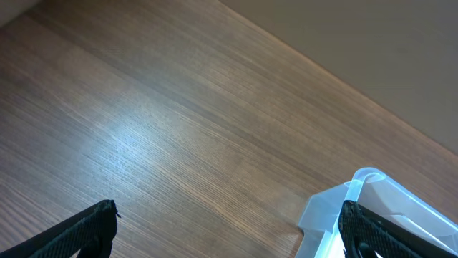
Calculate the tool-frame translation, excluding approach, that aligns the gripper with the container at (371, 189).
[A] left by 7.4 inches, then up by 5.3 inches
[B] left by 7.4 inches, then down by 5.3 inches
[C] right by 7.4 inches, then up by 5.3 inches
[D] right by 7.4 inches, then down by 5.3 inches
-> [D] right by 7.4 inches, then down by 5.3 inches
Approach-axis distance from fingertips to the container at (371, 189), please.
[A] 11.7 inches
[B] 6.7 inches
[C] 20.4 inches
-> [B] 6.7 inches
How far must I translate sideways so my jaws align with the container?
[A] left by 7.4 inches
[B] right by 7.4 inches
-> [B] right by 7.4 inches
